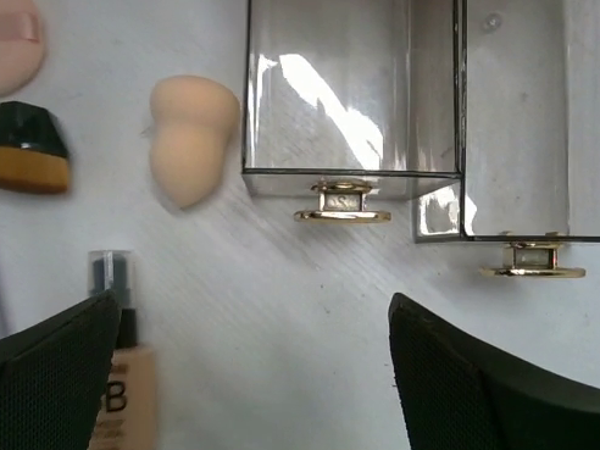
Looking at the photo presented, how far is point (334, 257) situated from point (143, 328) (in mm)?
99

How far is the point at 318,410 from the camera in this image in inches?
8.86

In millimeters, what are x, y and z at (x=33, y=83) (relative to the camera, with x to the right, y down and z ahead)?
(-133, -71, 234)

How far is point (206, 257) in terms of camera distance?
23.0 centimetres

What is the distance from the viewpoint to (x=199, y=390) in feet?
0.731

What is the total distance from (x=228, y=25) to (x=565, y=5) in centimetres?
17.1

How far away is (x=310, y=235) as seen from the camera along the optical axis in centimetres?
23.4

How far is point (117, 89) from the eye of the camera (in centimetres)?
23.6

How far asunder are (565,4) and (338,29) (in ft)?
0.381

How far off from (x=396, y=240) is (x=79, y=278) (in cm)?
15.6

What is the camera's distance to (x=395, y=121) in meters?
0.242

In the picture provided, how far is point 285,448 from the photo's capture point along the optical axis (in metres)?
0.222

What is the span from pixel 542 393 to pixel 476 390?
1.3cm

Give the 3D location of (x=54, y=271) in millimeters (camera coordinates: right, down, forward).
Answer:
(-120, 22, 225)

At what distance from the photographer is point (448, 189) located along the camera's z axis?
0.240m

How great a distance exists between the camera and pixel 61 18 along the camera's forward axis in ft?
0.783

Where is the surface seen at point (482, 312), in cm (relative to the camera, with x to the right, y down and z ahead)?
(8.8, 4.3, 23.5)

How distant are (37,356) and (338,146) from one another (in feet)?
0.575
